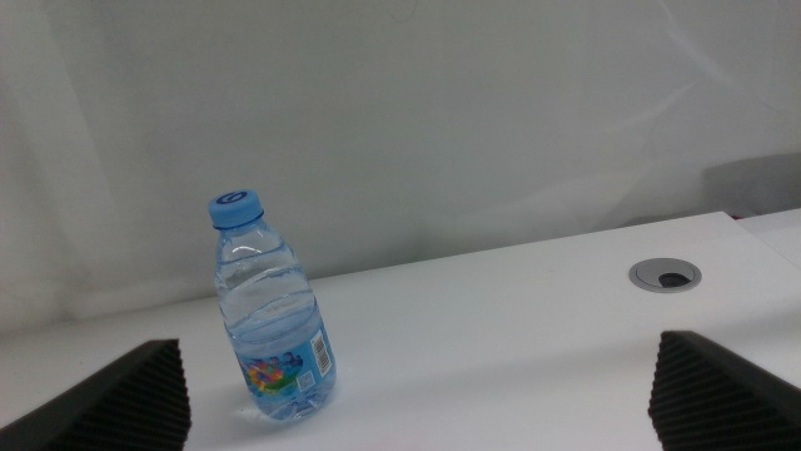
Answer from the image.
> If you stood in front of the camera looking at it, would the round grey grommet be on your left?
yes
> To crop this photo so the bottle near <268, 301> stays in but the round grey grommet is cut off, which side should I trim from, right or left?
right
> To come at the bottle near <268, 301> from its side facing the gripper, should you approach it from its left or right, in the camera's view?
right
